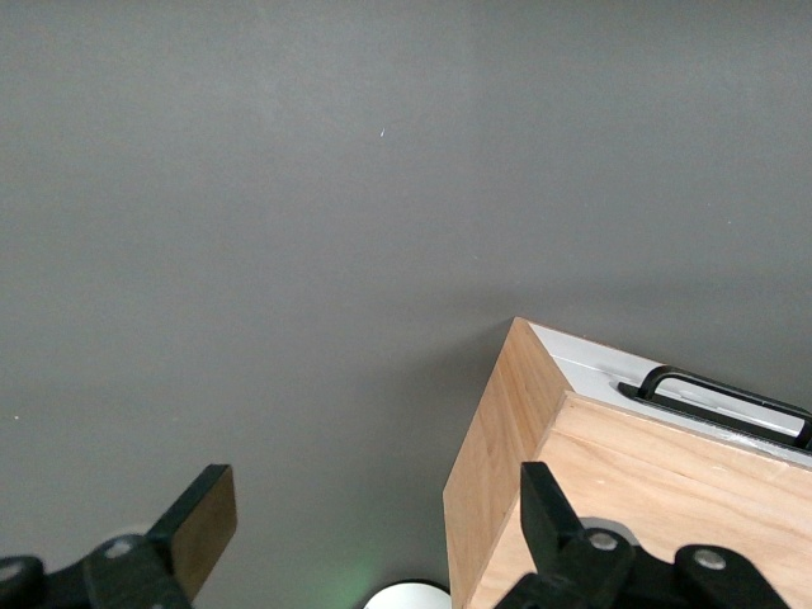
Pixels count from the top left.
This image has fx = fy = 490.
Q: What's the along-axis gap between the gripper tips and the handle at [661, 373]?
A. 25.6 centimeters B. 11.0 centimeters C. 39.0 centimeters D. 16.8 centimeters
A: A. 25.6 centimeters
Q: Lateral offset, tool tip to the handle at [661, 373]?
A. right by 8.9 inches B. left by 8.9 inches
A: A. right by 8.9 inches
